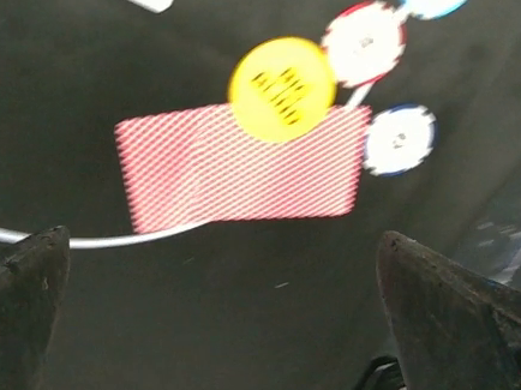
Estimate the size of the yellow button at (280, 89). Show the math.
True size ≈ 5.2 cm
Opposite edges: (232, 109), (331, 69)
Size in pixels = √((331 - 232)² + (109 - 69)²) = 107 px
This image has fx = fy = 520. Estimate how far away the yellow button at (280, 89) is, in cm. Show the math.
Depth = focal length × true size / size in pixels = 520 × 5.2 / 107 = 25.3 cm
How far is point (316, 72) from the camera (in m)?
0.253
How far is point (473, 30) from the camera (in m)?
0.262
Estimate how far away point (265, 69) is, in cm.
24.8
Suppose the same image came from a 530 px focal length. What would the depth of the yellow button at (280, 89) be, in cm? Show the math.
Depth = focal length × true size / size in pixels = 530 × 5.2 / 107 = 25.8 cm
